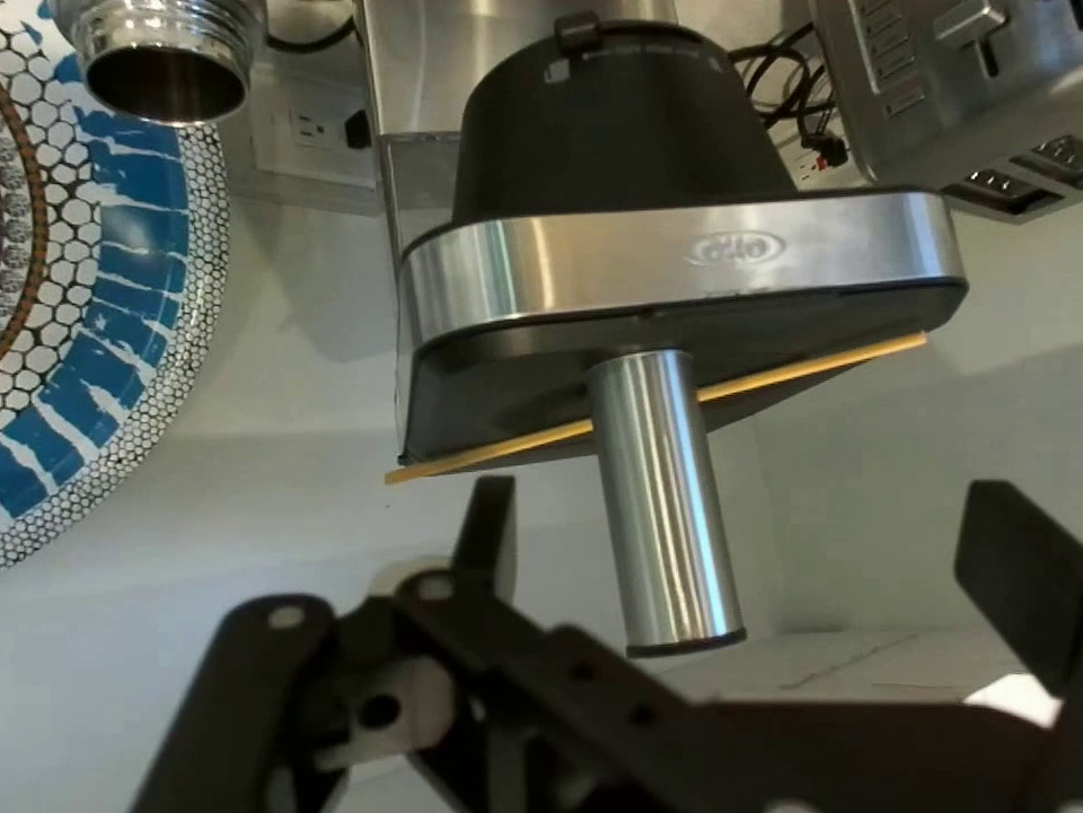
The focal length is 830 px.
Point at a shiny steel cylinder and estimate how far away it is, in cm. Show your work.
Location: (668, 509)
Endpoints: (642, 354), (687, 652)
Apparent size = sqrt((687 - 642)**2 + (652 - 354)**2) = 301 px
Physical size ~ 8.0 cm
Depth = focal length * physical size / apparent size = 830 * 8.0 / 301 = 22.1 cm
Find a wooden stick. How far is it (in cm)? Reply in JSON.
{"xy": [811, 367], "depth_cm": 27.0}
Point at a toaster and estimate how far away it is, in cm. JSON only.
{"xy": [1071, 79], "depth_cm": 44.1}
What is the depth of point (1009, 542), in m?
0.141
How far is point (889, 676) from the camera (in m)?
0.591
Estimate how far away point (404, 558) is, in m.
0.623
